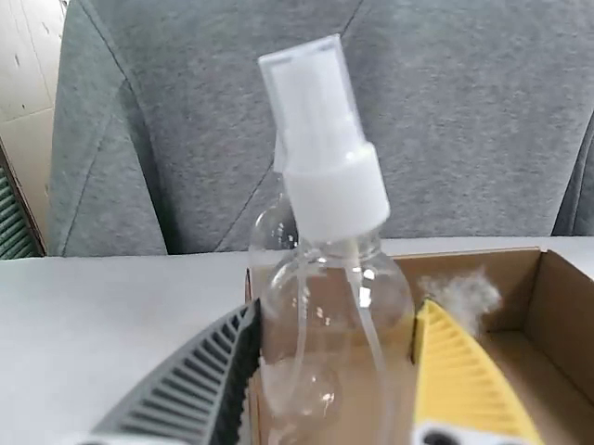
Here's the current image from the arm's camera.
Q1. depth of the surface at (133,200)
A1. The depth is 12.0 in.

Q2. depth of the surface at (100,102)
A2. The depth is 10.9 in.

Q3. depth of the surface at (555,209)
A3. The depth is 13.0 in.

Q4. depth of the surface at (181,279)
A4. The depth is 11.5 in.

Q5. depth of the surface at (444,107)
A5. The depth is 10.9 in.

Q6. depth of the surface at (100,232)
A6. The depth is 12.2 in.

